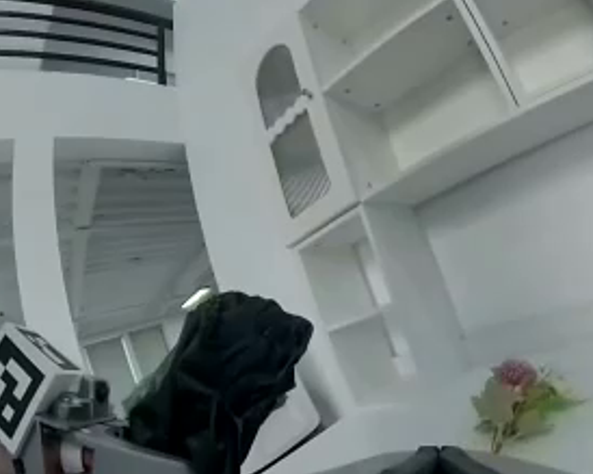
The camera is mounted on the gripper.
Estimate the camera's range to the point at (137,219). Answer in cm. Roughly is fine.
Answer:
Approximately 352 centimetres.
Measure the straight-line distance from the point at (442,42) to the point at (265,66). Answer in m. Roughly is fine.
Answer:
approx 0.57 metres
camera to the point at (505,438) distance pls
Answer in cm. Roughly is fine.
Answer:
Roughly 34 centimetres.
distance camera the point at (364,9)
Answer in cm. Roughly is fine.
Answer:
It's about 96 centimetres away.
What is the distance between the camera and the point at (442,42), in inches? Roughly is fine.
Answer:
Approximately 28 inches.
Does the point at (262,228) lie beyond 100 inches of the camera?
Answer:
no
